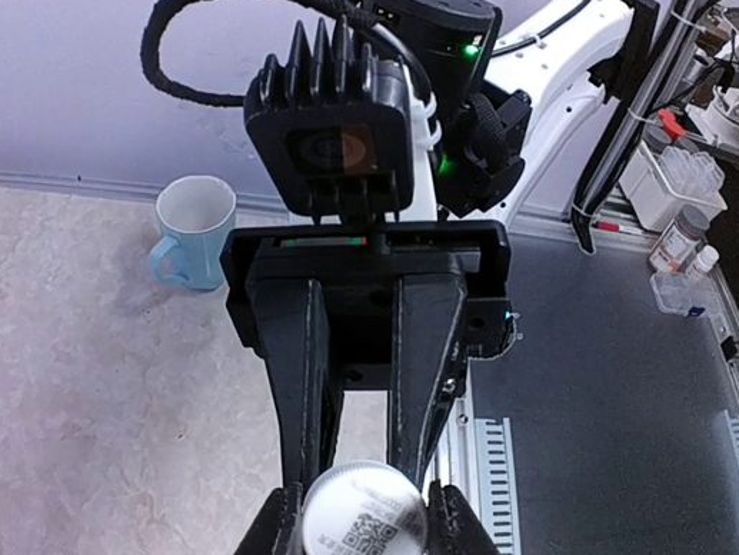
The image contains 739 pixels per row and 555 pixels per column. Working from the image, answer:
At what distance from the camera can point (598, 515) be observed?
0.454m

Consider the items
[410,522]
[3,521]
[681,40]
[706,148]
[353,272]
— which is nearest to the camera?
[410,522]

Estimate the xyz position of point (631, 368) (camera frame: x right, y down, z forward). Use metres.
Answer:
(0.332, 0.117, 0.578)

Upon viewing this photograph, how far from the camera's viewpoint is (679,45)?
477mm

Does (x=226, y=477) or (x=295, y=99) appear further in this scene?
(x=226, y=477)

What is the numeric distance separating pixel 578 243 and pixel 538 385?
0.854 ft

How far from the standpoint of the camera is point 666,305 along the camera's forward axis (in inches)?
25.54

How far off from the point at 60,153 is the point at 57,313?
11.73 inches

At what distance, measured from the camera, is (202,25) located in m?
0.511

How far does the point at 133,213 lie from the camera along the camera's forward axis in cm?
60.4

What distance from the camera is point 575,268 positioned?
0.670 meters

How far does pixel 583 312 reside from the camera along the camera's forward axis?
0.623 m

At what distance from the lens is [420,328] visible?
0.144 metres

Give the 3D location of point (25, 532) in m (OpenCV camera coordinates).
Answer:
(-0.315, 0.240, 0.349)

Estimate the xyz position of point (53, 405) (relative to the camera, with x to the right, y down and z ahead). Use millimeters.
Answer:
(-319, 133, 433)

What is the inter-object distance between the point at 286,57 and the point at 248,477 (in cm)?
45.7

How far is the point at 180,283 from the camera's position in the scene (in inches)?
21.72

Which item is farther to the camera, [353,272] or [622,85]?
[622,85]

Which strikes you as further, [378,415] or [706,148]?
[706,148]

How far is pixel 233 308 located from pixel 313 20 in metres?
0.448

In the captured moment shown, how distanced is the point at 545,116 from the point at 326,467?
1.213 feet

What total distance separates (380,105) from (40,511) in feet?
1.582

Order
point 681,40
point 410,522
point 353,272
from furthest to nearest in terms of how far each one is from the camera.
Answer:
point 681,40, point 353,272, point 410,522
